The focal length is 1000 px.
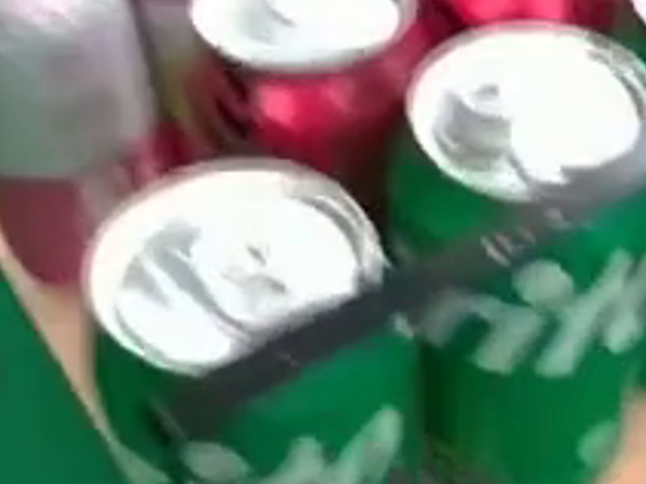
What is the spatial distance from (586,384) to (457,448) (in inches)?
1.66

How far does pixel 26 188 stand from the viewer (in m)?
0.321

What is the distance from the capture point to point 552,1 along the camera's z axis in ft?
0.841

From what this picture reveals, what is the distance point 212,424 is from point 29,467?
237 millimetres

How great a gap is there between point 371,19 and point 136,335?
107 millimetres

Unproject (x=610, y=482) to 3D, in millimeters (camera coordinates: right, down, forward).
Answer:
(82, 69, 276)

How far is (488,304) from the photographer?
0.209 meters

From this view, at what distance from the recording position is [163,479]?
0.197 meters

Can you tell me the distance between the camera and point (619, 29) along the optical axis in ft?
0.795

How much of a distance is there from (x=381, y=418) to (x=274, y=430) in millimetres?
27

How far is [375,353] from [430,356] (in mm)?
59

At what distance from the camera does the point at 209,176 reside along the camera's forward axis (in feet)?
0.672

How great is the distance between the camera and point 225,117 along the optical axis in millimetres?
247

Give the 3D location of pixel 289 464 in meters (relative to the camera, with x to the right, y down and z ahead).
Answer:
(-0.006, 0.040, 0.177)

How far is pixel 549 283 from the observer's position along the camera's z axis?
202 mm

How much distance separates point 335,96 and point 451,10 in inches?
1.87

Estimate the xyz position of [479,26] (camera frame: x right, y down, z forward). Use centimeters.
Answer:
(4.0, -5.4, 26.0)

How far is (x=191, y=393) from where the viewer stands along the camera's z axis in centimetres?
15.1

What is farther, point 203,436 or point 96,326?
point 96,326
